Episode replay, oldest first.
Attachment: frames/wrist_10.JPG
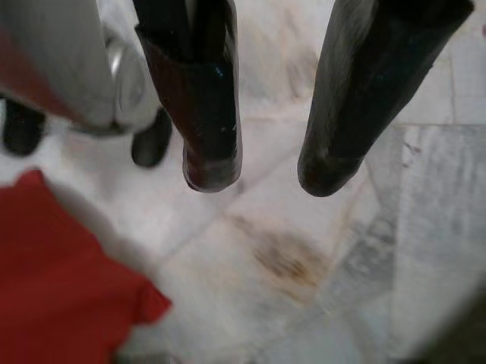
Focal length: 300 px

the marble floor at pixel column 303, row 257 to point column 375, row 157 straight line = 0.272 meters
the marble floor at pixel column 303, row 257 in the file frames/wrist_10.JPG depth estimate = 0.630 meters
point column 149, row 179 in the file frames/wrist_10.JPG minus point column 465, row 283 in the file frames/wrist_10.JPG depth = -0.093 meters
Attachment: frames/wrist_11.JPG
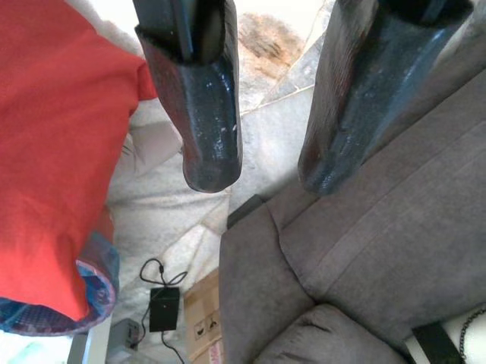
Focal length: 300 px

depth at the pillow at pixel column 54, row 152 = 0.370 meters
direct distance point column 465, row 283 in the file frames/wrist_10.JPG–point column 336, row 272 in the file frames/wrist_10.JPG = 0.325 meters
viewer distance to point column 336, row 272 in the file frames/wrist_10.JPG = 0.638 meters
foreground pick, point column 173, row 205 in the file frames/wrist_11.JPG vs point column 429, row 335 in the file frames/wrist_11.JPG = point column 429, row 335 in the file frames/wrist_11.JPG
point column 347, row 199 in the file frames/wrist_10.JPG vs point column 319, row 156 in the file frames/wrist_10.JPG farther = point column 347, row 199 in the file frames/wrist_10.JPG
